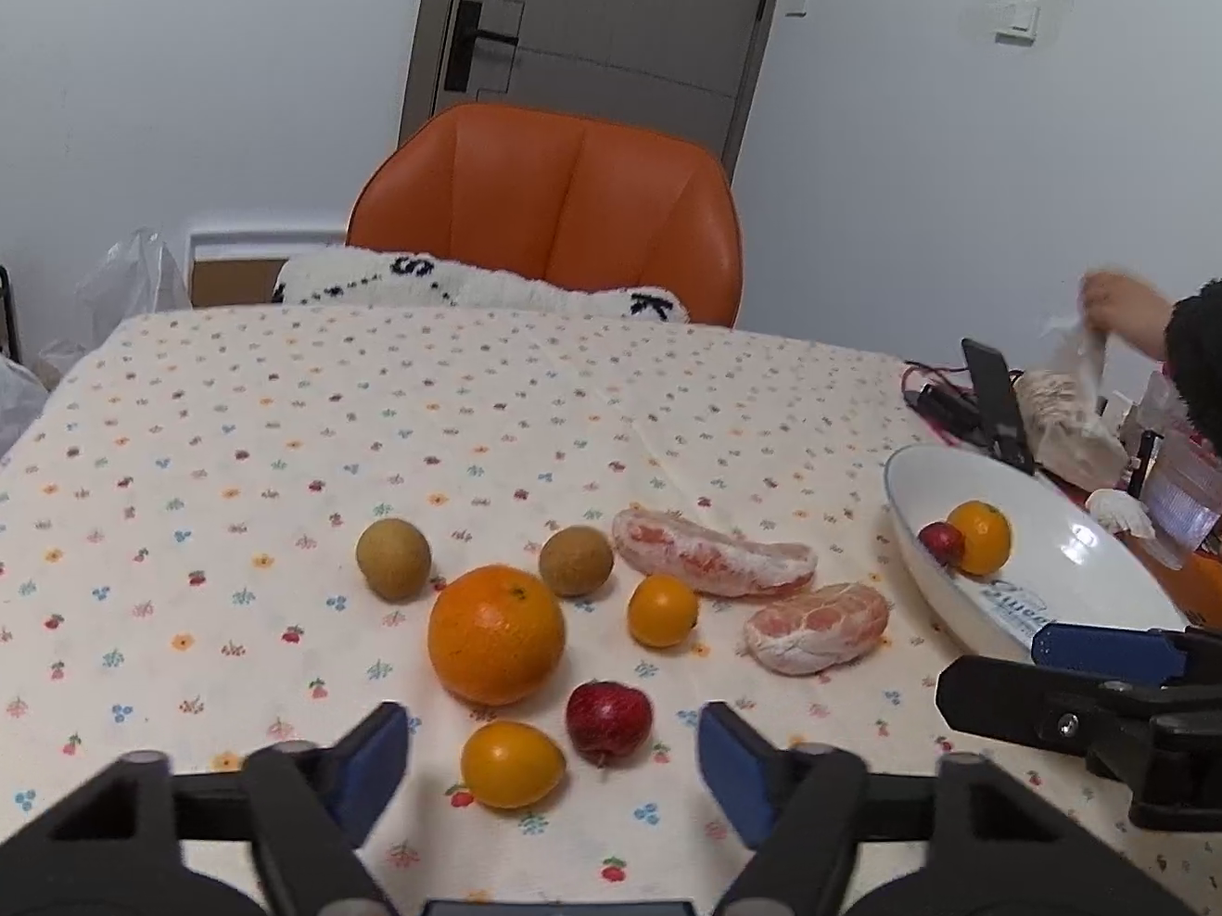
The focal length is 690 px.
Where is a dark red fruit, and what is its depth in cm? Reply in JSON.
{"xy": [607, 717], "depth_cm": 19.0}
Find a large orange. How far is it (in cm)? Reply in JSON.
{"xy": [494, 625], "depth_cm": 19.3}
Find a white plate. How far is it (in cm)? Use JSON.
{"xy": [1071, 570], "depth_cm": 33.2}
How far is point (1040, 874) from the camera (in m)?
0.06
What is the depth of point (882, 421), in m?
0.48
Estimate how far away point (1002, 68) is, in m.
0.82
